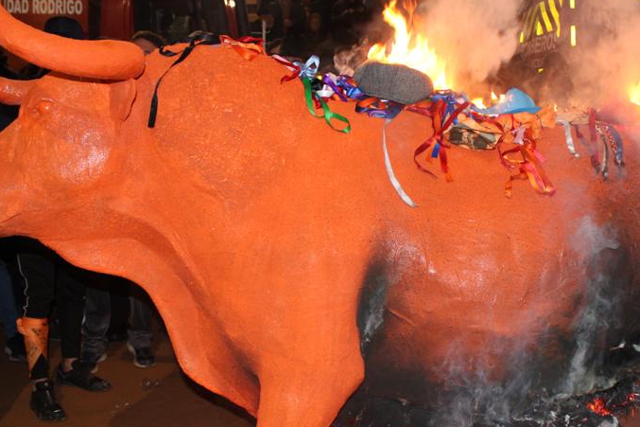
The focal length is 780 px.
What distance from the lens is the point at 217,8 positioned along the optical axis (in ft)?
28.3

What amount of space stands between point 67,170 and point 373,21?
8502mm

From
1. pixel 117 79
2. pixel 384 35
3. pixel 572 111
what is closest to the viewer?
pixel 117 79

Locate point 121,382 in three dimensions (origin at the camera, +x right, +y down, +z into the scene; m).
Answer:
(-1.32, 1.13, 5.30)

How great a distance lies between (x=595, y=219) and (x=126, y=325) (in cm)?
418

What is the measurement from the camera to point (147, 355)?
5.57 meters

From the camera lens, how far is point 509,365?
2.83 meters

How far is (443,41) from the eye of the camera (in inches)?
219

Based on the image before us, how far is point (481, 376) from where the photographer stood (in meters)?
2.85

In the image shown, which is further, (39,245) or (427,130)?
(39,245)

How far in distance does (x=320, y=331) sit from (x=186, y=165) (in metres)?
0.72

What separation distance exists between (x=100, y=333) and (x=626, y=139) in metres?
3.75

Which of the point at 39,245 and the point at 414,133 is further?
the point at 39,245

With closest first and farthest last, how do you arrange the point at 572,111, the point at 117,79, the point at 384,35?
the point at 117,79
the point at 572,111
the point at 384,35

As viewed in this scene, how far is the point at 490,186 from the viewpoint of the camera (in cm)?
279

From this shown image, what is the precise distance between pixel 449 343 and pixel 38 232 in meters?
1.52

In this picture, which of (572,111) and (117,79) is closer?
(117,79)

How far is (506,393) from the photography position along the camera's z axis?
2870 millimetres

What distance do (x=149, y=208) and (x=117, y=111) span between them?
1.16 ft

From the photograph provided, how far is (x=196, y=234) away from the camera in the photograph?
2.70 m

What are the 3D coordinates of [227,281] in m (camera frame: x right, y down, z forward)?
(-0.31, 0.23, 2.67)

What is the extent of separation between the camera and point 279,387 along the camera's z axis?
263cm

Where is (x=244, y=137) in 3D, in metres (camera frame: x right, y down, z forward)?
(-0.25, -0.26, 2.66)
